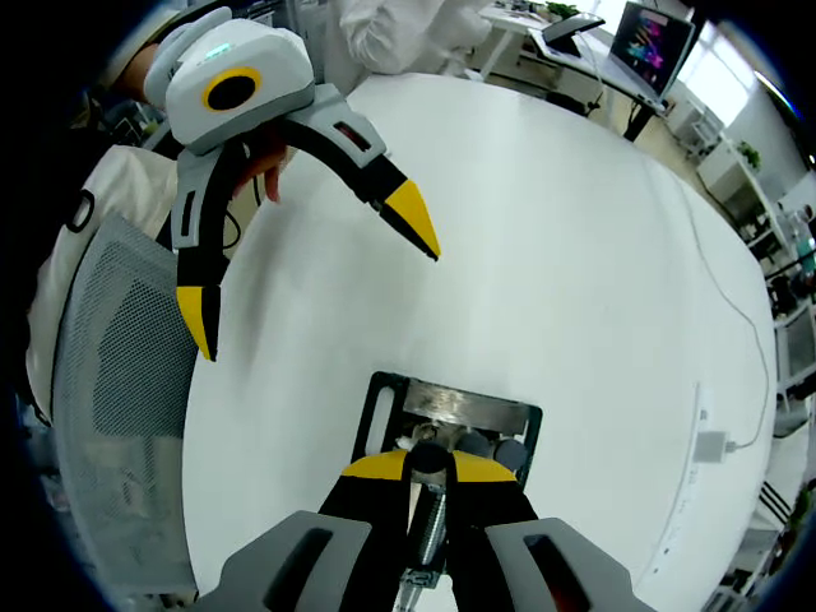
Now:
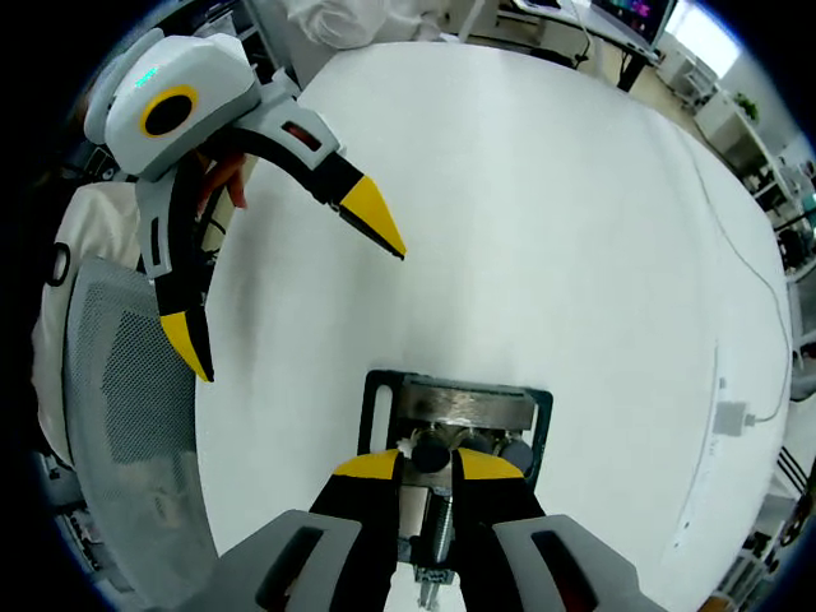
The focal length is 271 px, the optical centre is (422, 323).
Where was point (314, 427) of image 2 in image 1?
[311, 422]
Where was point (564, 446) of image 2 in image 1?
[551, 460]
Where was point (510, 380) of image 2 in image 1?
[504, 393]
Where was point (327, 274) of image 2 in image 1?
[342, 277]
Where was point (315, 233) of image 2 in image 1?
[335, 238]
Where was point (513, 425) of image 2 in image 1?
[506, 428]
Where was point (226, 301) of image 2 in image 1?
[237, 289]
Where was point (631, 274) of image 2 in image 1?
[621, 306]
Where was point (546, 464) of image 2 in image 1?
[533, 476]
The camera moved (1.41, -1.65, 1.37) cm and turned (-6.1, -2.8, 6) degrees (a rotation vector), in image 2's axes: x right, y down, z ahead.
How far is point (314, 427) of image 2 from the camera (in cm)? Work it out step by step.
Match in image 1: (311, 422)
Lens distortion: too large to triangulate
Depth by eye: about 18.9 cm
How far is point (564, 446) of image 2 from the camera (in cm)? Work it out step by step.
Match in image 1: (551, 460)
Lens distortion: too large to triangulate
Depth by eye: about 18.0 cm
